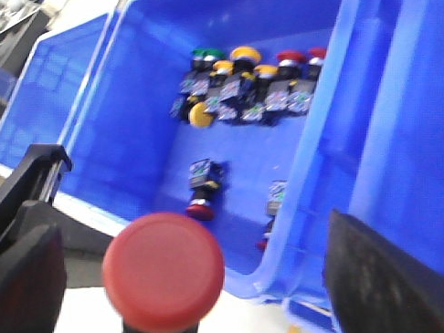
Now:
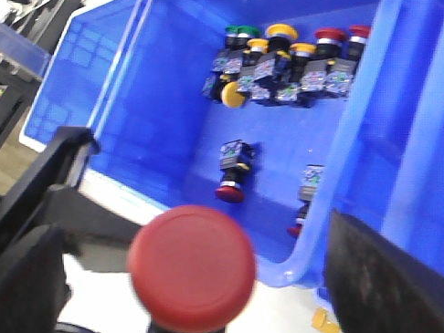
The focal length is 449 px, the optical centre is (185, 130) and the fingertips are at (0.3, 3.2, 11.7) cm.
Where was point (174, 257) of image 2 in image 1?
[149, 260]
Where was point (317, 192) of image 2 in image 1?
[282, 204]
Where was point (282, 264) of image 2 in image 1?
[251, 275]
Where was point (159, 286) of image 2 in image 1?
[132, 288]
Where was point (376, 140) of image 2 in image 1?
[335, 154]
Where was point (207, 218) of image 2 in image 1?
[178, 224]
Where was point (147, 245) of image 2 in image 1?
[124, 250]
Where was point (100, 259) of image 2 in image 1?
[73, 273]
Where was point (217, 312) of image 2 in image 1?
[188, 311]
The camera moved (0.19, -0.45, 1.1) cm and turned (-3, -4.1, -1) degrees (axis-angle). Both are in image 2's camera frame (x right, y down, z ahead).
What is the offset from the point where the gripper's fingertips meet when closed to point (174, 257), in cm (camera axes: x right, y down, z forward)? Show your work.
Match in image 1: (149, 260)
Lens distortion: small
Corrected for the turn = (149, 260) rotated by (3, 4.1, 1) degrees = (179, 234)
Parallax in y = 234 - 257 = -23 px
Pixels from centre = 234 - 130 = 104 px
Depth = (focal length * move down - pixels from centre * move ahead) / parallax = (449 * (-0.45) - 104 * 1.1) / (-23) = (-202.05 - 114.4) / (-23) = -316.45 / (-23) = 13.8 cm
Right of the camera = (x - centre x) * depth / focal length = (174 - 185) * 13.8 / 449 = -0.3 cm
Down from the camera = (y - centre y) * depth / focal length = (257 - 130) * 13.8 / 449 = 3.9 cm
Offset = (right, down, depth) - fingertips = (-0.3, 3.9, 13.8) - (0.3, 3.2, 11.7) = (-0.6, 0.7, 2.1) cm
Is that point where the fingertips would close? no
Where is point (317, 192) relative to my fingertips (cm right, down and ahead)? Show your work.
Match in image 1: (282, 204)
Lens distortion: small, but there's too little parallax to triangulate reliably
Depth ≈ 28.4 cm
Right of the camera = (x - centre x) * depth / focal length = (317 - 185) * 28.4 / 449 = 8.3 cm
Down from the camera = (y - centre y) * depth / focal length = (192 - 130) * 28.4 / 449 = 3.9 cm
Offset = (right, down, depth) - fingertips = (8.3, 3.9, 28.4) - (0.3, 3.2, 11.7) = (8.0, 0.7, 16.7) cm
Is that point where the fingertips would close? no
